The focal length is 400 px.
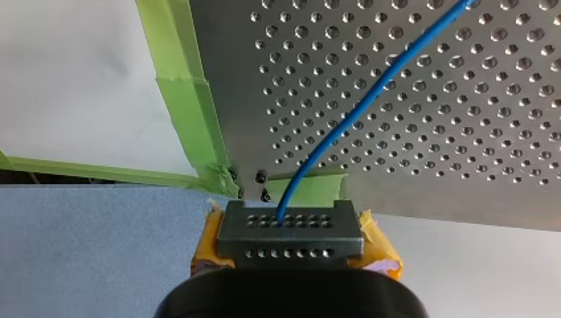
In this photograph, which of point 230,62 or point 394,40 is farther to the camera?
point 230,62

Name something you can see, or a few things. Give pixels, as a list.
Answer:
- cable (357,113)

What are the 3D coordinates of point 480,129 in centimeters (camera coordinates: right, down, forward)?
(15.3, -3.2, 30.8)

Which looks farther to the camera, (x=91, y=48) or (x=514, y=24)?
(x=91, y=48)

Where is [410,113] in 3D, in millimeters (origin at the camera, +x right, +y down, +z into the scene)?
(100, -44, 310)

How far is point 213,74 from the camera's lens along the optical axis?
0.319 metres

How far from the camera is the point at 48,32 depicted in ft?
1.048

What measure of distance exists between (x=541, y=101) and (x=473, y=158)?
0.069 meters

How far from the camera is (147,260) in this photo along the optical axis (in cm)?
55.2

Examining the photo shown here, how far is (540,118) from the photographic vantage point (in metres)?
0.289

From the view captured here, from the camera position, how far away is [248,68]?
30.6 cm

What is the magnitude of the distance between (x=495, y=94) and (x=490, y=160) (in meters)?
0.068

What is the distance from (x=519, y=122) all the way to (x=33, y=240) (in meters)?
0.563

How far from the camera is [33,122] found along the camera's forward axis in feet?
1.359

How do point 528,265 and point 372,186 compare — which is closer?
point 372,186

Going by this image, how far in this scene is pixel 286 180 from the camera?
39.8cm

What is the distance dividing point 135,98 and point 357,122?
19.7cm

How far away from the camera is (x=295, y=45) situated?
0.283 m
